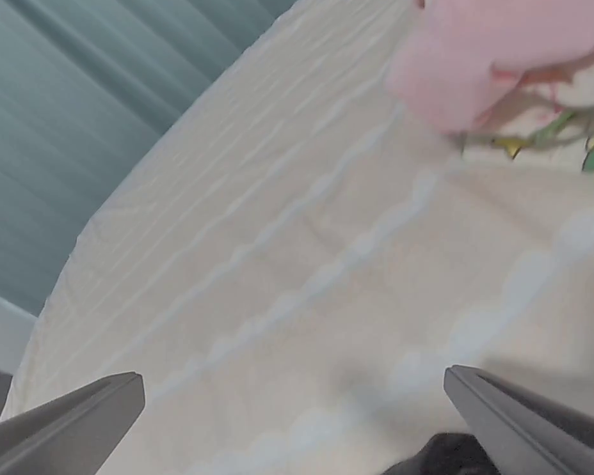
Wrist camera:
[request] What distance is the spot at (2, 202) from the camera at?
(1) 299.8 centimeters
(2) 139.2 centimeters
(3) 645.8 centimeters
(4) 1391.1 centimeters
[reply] (2) 139.2 centimeters
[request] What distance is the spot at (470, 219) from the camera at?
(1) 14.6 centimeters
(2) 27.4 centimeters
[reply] (1) 14.6 centimeters
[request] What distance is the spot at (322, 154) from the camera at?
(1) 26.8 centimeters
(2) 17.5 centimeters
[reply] (1) 26.8 centimeters
